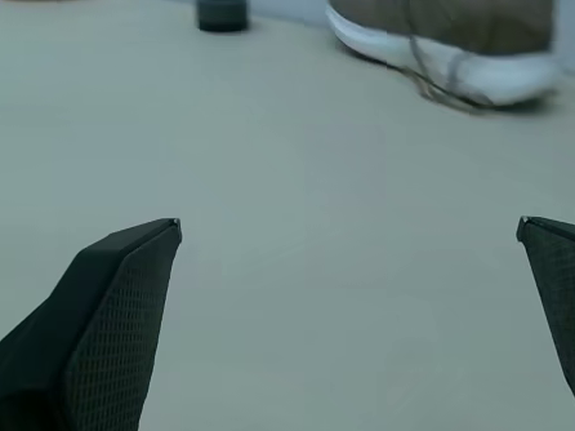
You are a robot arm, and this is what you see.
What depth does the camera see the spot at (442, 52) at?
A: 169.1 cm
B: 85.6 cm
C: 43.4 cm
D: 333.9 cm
C
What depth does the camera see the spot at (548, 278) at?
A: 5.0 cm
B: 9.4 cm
B
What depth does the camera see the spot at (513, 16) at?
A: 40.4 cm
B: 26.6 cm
A
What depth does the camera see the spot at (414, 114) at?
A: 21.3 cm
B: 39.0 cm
B
